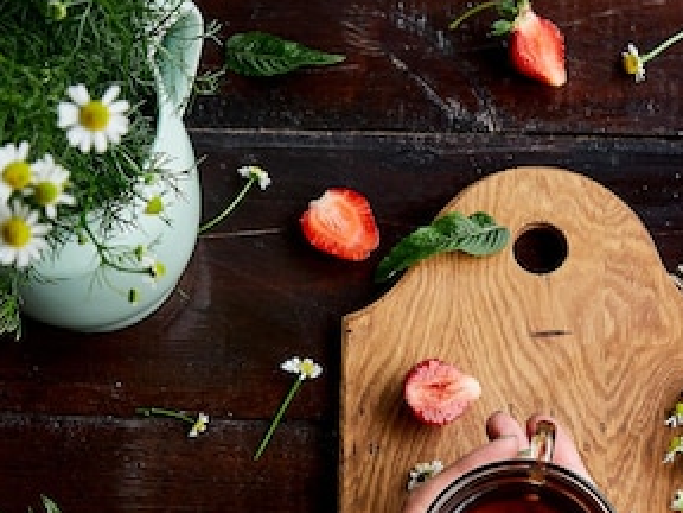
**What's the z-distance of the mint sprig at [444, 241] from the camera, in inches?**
39.0

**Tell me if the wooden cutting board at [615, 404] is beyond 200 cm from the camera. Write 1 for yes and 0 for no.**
0

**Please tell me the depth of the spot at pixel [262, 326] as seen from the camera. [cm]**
102.4

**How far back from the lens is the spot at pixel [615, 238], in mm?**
1000

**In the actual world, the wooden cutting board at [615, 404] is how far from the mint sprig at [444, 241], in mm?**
109

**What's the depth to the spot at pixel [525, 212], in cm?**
100.2

